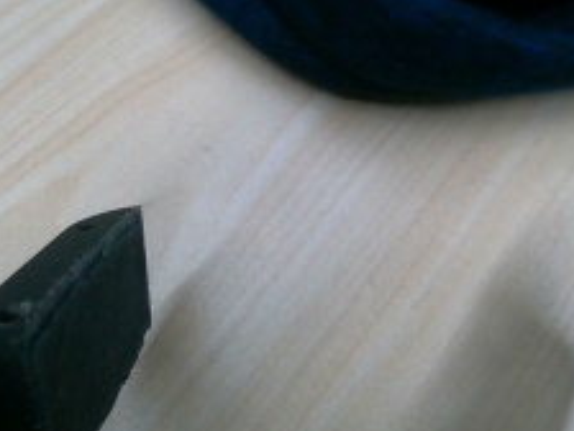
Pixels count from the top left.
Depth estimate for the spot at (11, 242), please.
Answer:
around 12.3 cm
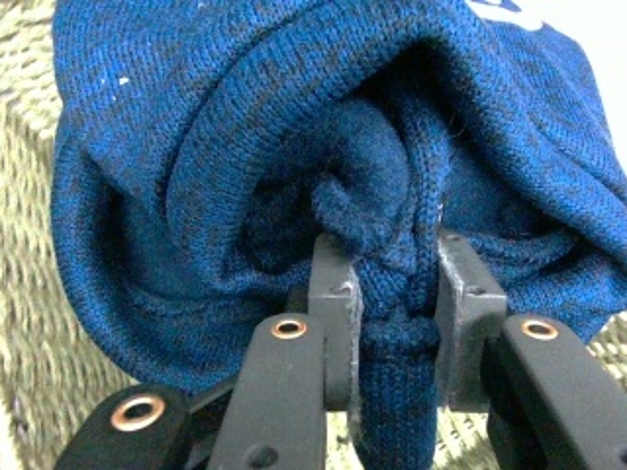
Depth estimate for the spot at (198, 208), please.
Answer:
around 8.5 cm
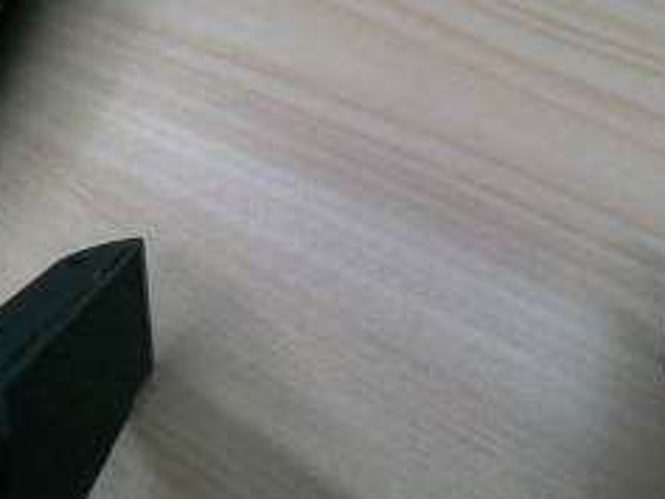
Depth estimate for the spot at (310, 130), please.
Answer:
around 12.7 cm
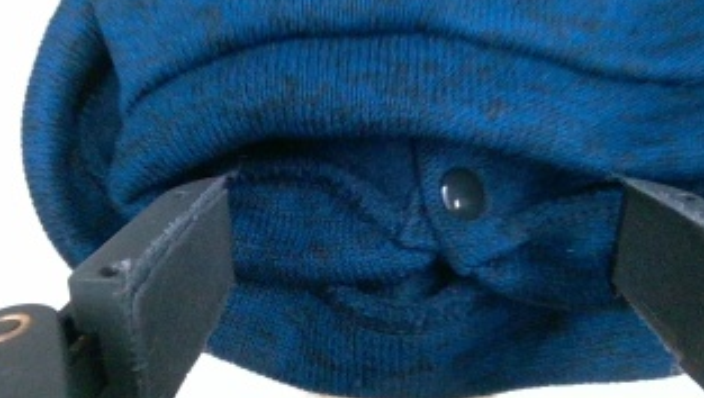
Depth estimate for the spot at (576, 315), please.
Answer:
around 10.0 cm
